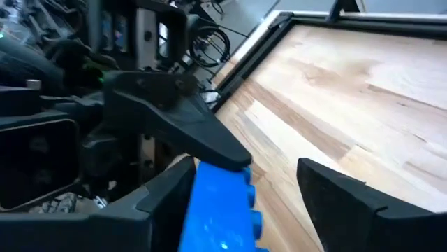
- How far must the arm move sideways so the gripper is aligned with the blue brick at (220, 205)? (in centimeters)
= left by 1.2
